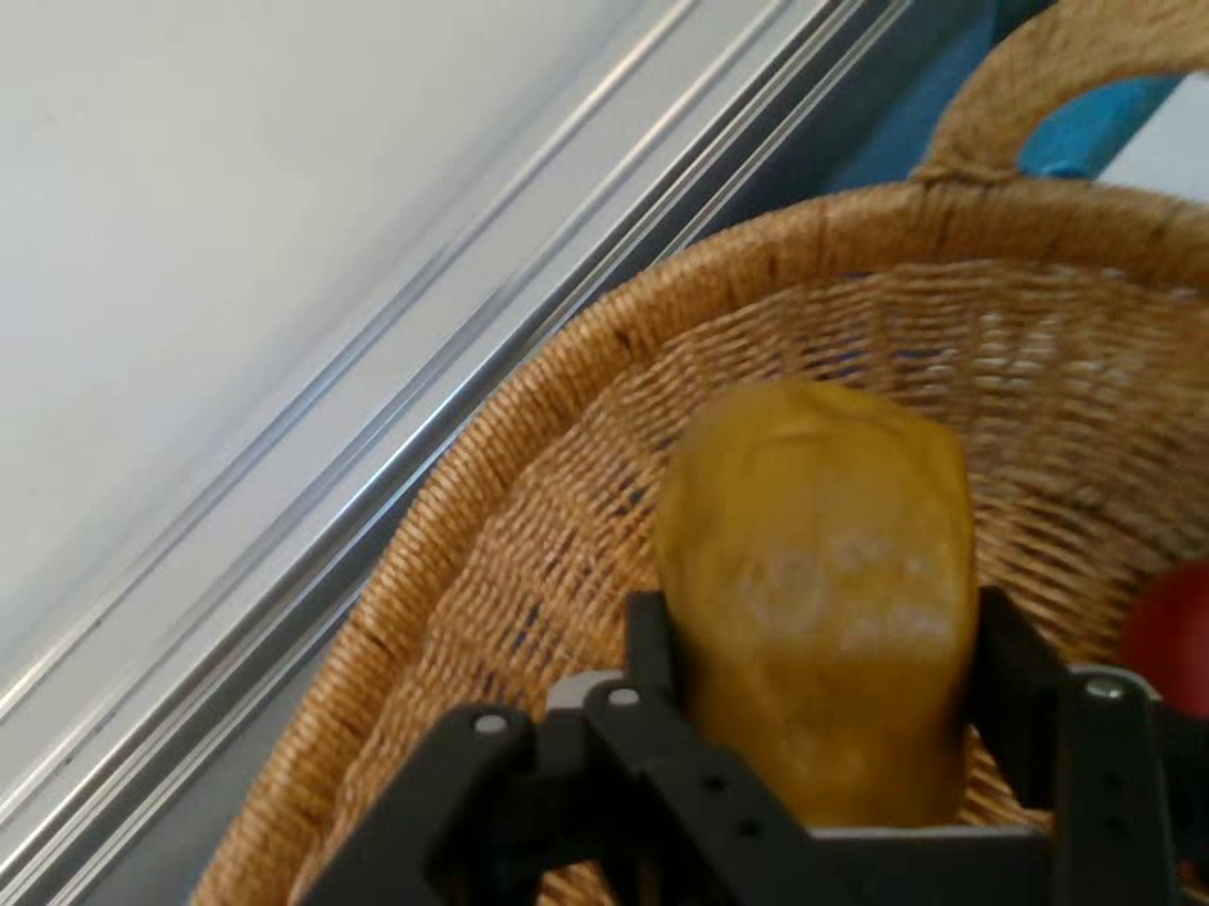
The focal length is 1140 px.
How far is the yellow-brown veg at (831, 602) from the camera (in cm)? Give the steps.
Actual span ≈ 4.4 cm
Edges: (665, 602), (977, 602)
Span in the image = 977 − 665 = 312 px
Depth = focal length × actual span ÷ span in the image = 1140 × 4.4 ÷ 312 = 16.1 cm
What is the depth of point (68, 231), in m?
0.351
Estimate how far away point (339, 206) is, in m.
0.419
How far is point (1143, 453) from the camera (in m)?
0.294
